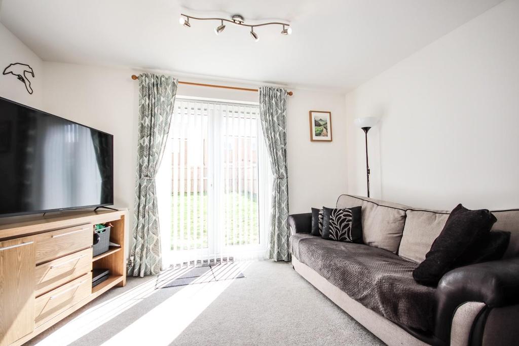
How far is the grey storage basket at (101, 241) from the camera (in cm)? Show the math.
Edges: (96, 226), (94, 256)
Real size ≈ 29.6 cm
Size in the image = √((96 − 94)² + (256 − 226)²) = 30 px
Focal length ≈ 240 px
Depth = focal length × real size / size in the image = 240 × 29.6 / 30 = 236.8 cm
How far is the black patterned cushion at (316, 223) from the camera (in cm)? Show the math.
Edges: (317, 208), (316, 236)
Real size ≈ 33.2 cm
Size in the image = √((317 − 316)² + (236 − 208)²) = 28 px
Depth = focal length × real size / size in the image = 240 × 33.2 / 28 = 284.6 cm
